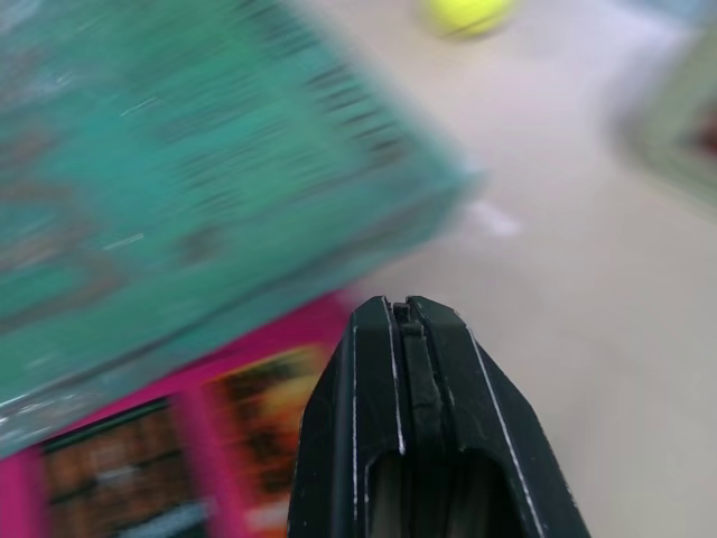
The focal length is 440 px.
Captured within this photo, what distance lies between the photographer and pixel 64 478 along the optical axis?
0.097m

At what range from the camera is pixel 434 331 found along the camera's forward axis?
0.242 ft

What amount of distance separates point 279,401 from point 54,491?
5.2 cm

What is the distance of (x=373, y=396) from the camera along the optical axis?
0.062 metres

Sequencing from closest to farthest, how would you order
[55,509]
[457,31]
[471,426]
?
1. [471,426]
2. [55,509]
3. [457,31]

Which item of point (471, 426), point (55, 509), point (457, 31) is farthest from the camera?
point (457, 31)

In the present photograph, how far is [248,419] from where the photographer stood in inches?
4.32

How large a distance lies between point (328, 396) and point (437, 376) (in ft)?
0.055

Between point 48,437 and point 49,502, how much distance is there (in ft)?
0.048

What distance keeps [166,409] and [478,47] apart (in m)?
0.283

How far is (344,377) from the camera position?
0.221ft

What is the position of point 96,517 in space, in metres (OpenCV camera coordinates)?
(-0.055, 0.053, 0.094)

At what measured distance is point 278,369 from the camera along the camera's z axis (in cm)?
11.8

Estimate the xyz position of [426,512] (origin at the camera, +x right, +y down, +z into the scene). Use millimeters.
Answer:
(10, 34, 62)

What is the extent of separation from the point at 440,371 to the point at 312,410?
2.0 cm

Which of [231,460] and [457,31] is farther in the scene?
[457,31]

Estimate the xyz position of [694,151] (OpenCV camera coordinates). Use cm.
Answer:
(16.8, -5.9, 21.7)

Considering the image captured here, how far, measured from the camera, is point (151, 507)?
97 mm

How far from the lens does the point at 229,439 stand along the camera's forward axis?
0.107 m

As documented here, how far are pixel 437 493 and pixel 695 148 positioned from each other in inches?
9.40

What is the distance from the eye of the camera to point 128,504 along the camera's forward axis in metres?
0.096

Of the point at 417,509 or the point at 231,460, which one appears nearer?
the point at 417,509

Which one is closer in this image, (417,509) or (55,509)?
(417,509)
